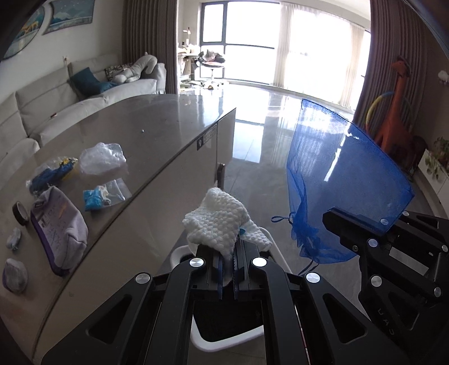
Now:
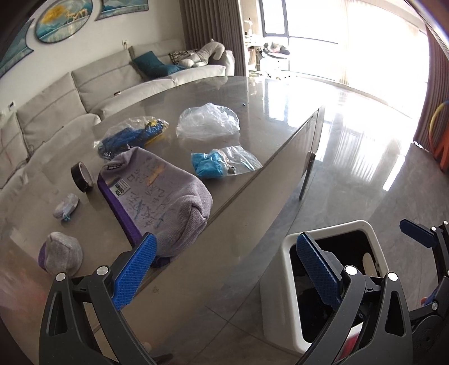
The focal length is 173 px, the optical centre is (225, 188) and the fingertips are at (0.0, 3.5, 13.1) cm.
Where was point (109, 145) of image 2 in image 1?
[36, 184]
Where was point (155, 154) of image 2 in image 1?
[64, 191]
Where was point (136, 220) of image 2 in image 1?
[52, 246]
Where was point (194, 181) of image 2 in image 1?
[76, 216]
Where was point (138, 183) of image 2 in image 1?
[54, 217]
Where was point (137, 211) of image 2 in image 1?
[53, 238]
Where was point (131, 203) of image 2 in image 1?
[50, 233]
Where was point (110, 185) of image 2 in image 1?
[38, 219]
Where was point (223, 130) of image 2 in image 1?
[111, 166]
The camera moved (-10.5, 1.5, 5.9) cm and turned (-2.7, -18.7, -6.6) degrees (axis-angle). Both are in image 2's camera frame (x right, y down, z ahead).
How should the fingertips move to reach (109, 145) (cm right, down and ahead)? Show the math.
Same point in image 1: (36, 184)
Lens distortion: too large to triangulate
Depth ≈ 24.6 cm
Right of the camera ≈ -20.1 cm
Down from the camera ≈ -7.5 cm
Offset = (right, down, depth) - fingertips = (-20.1, -7.5, 24.6) - (0.0, 3.5, 13.1) = (-20.1, -11.0, 11.5) cm
If I closed now, would that point be between the fingertips? no
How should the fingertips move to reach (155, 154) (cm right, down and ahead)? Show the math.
Same point in image 1: (64, 191)
Lens distortion: too large to triangulate
Depth ≈ 26.4 cm
Right of the camera ≈ -11.4 cm
Down from the camera ≈ -5.7 cm
Offset = (right, down, depth) - fingertips = (-11.4, -5.7, 26.4) - (0.0, 3.5, 13.1) = (-11.4, -9.2, 13.3) cm
If I closed now, would that point be between the fingertips? no
